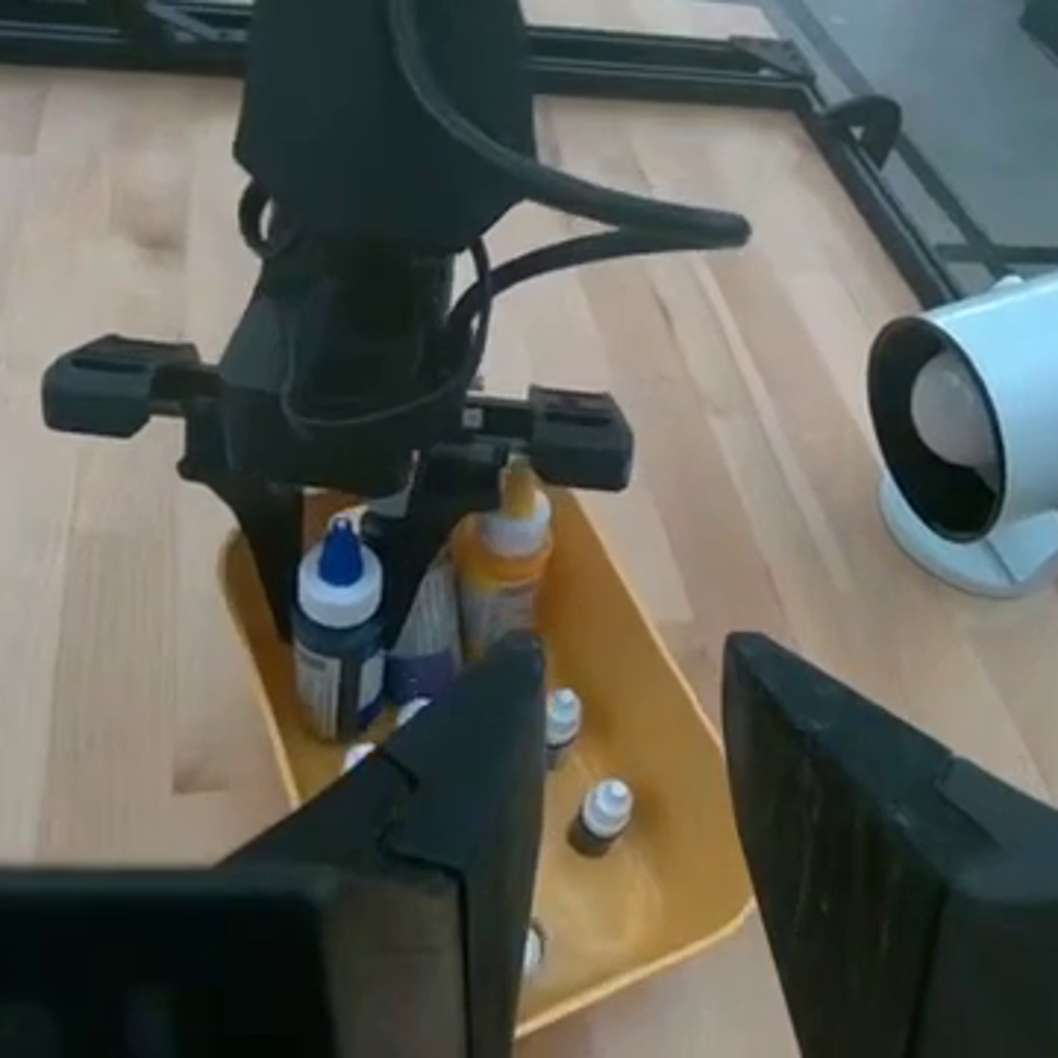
Q: How wide should I open the fingers to get around the bottle seen at (336, 583) in millimeters?
A: about 29 mm
Q: Find the depth of the bottle seen at (336, 583). Answer in millimeters.
A: about 320 mm
